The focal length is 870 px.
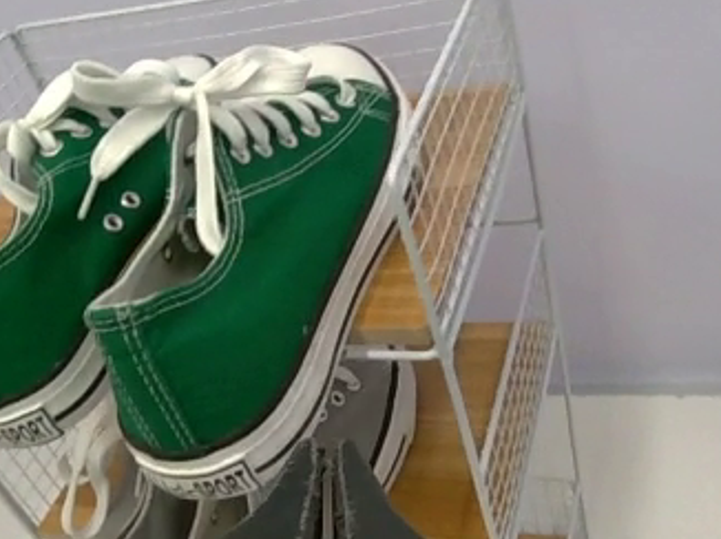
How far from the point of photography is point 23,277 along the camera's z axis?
30.5 centimetres

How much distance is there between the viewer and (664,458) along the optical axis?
2.416ft

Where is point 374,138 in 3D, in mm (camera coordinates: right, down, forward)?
(6, -53, 359)

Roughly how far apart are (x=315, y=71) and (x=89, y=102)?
0.095 m

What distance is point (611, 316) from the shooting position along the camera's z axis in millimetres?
779

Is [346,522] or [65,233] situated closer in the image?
[346,522]

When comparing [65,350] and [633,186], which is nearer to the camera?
[65,350]

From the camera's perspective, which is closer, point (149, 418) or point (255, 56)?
point (149, 418)

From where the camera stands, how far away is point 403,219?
318 millimetres

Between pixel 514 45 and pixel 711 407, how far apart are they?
1.529ft

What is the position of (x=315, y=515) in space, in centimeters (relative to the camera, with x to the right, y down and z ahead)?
(-0.6, 3.2, 10.8)

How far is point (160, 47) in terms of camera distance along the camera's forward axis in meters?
0.543

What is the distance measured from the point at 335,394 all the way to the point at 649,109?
13.97 inches

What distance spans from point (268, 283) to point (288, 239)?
0.027 metres

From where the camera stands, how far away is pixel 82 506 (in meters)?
0.450

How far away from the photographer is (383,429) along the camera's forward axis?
1.491 ft

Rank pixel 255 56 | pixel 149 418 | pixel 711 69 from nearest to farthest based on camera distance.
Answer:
1. pixel 149 418
2. pixel 255 56
3. pixel 711 69

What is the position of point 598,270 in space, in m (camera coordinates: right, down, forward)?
(0.204, 0.002, 0.752)

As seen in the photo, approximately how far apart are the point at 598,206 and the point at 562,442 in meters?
0.212

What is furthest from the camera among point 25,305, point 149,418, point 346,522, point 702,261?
point 702,261

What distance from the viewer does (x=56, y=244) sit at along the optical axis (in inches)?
12.60

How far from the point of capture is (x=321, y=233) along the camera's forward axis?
30.9 cm

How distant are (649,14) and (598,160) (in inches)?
4.60
